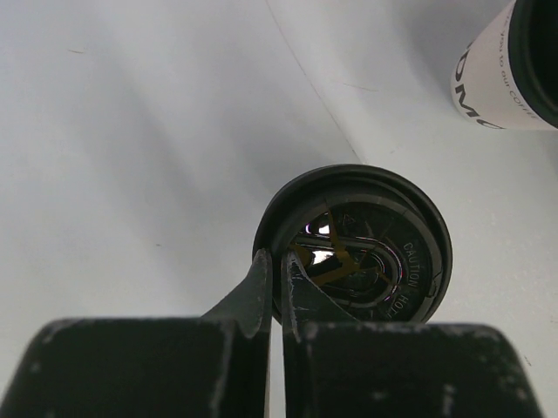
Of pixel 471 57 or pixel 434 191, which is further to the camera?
pixel 434 191

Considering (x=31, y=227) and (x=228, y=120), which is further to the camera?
(x=31, y=227)

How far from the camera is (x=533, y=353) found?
268mm

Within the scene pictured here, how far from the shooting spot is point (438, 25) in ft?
0.782

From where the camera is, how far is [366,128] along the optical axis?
0.254 metres

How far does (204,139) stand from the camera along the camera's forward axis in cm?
26.6

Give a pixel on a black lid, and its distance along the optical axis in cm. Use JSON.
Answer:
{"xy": [357, 252], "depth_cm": 14.3}

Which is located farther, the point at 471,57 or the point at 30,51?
the point at 30,51

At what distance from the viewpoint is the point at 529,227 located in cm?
25.4

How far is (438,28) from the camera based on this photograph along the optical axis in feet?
0.783

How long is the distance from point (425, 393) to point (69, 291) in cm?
33.9

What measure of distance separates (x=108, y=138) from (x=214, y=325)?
11.08 inches

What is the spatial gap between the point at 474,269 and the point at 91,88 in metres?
0.330

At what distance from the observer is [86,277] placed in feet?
0.963

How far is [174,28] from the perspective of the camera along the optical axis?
25.5cm

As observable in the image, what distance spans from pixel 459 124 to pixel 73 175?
1.001ft

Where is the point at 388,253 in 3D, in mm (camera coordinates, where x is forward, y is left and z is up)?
(142, -43, -18)

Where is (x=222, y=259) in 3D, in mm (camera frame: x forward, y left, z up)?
(280, 50, -41)
